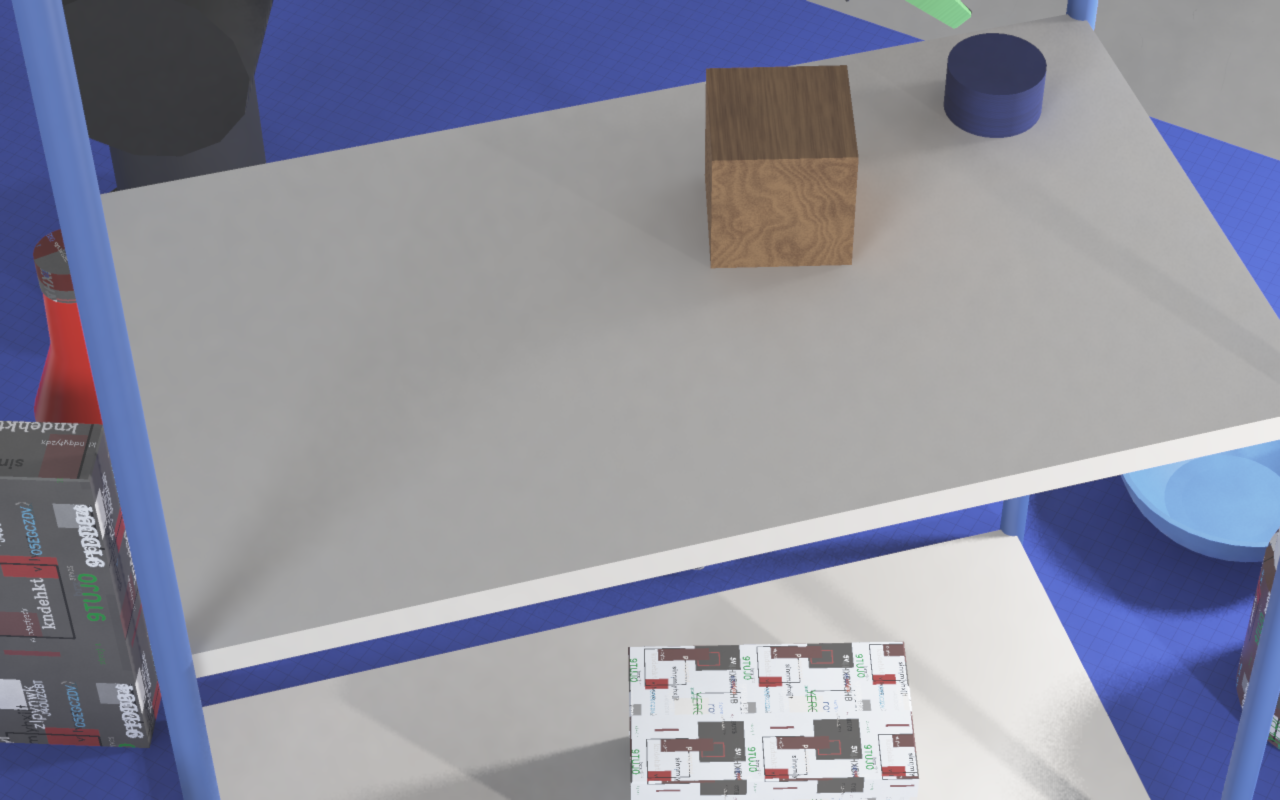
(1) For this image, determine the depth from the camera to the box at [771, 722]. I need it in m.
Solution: 1.19 m
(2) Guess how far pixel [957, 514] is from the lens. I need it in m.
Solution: 1.38 m
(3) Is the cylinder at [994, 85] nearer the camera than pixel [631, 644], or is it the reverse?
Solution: the cylinder at [994, 85]
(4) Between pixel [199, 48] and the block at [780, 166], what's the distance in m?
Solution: 0.43 m
